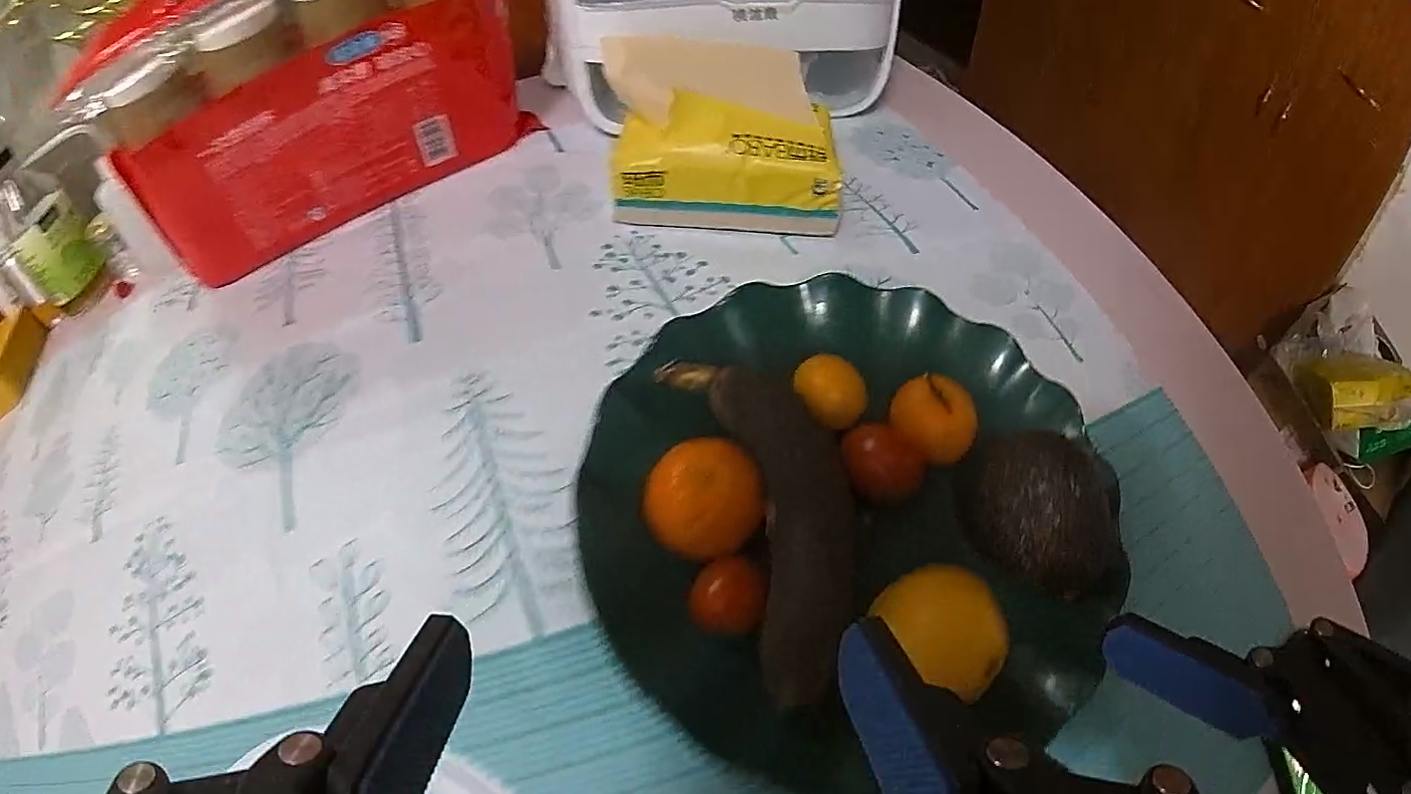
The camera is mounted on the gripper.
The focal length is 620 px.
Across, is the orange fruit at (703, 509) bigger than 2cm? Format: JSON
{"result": true}

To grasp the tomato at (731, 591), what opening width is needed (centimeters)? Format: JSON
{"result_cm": 2.8}

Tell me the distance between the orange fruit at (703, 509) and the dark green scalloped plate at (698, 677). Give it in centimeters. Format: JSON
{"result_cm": 5.9}

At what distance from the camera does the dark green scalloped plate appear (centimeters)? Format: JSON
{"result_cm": 20.6}

